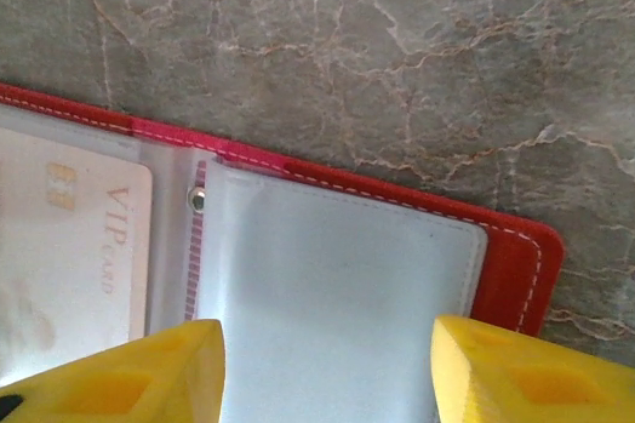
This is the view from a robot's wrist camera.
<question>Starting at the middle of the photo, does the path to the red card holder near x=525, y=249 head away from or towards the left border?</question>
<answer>away from</answer>
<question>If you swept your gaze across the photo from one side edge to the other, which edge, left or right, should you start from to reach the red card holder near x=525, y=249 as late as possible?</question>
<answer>left</answer>
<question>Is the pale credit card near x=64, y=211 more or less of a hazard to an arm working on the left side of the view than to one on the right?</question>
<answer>more</answer>
